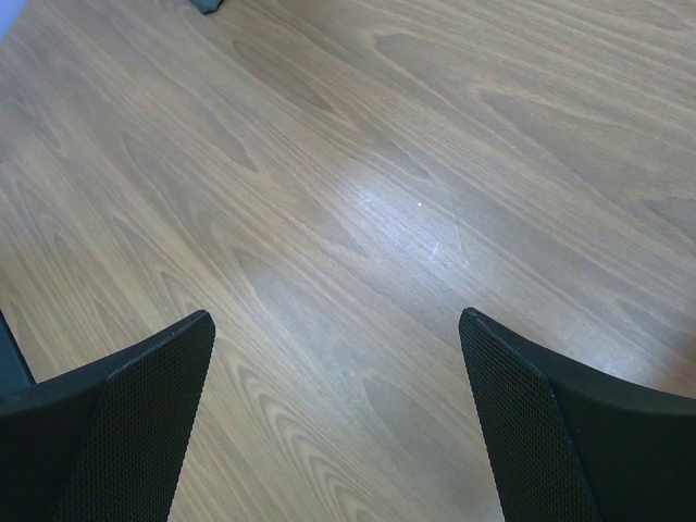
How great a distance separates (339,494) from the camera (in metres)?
0.290

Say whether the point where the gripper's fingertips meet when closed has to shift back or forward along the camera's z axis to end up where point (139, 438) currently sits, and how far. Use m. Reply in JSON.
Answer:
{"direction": "back", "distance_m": 0.051}

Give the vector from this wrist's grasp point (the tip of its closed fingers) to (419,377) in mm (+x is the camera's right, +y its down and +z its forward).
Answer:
(52, 57, 137)

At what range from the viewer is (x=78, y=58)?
52.6 cm

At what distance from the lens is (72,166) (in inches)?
19.08

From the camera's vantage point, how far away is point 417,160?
1.046 ft

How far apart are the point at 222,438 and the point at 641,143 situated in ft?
1.183

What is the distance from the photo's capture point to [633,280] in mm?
249

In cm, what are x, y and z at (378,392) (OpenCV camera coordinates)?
(1.9, 8.9, 29.4)

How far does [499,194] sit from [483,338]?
0.620 ft

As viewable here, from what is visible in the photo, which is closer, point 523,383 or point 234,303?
point 523,383

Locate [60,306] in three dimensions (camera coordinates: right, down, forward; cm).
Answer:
(-30.5, 4.5, 44.3)

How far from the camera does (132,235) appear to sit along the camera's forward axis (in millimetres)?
422

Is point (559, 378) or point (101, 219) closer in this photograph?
point (559, 378)

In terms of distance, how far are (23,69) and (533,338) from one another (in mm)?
710

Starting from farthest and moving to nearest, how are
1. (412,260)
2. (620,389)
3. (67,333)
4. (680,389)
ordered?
1. (67,333)
2. (412,260)
3. (680,389)
4. (620,389)

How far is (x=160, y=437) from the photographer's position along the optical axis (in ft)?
0.357

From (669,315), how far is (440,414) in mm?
144

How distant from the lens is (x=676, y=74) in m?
0.262

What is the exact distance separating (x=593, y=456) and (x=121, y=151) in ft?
1.656

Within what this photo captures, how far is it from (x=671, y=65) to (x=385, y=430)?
0.972 ft

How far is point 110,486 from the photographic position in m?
0.087

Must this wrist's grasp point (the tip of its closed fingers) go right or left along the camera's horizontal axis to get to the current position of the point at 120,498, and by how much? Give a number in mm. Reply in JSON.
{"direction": "left", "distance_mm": 43}

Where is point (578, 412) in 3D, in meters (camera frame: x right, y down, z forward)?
(0.039, 0.026, 0.073)

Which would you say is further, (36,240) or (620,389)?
(36,240)

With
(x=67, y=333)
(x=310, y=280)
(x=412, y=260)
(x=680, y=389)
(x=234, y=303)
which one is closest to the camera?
(x=680, y=389)

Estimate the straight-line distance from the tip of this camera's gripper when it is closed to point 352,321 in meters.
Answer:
0.165
